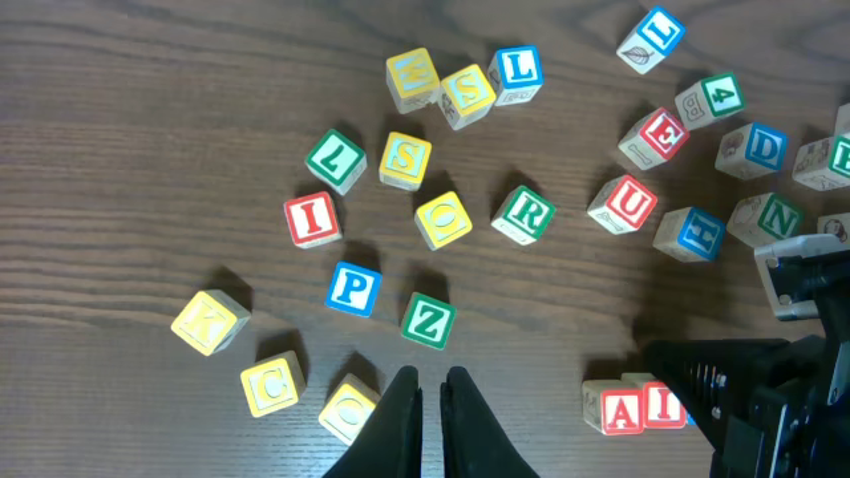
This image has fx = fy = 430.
**1.7 centimetres of clearance, enough for the green block at x=429, y=316? Write 1 for yes and 0 for no.**
0

**width of the blue block at x=355, y=284? Reply in plain English.**
Looks like 3.1 centimetres.

**Depth reading at the green block at x=429, y=316? Reply in plain English.**
About 28.3 centimetres.

**What distance separates the yellow block at x=352, y=402 from the camera? Reply in plain English.**
The yellow block at x=352, y=402 sits about 27.3 centimetres away.

**Estimate depth: the blue block at x=355, y=284. Reply in plain English.**
28.0 centimetres from the camera.

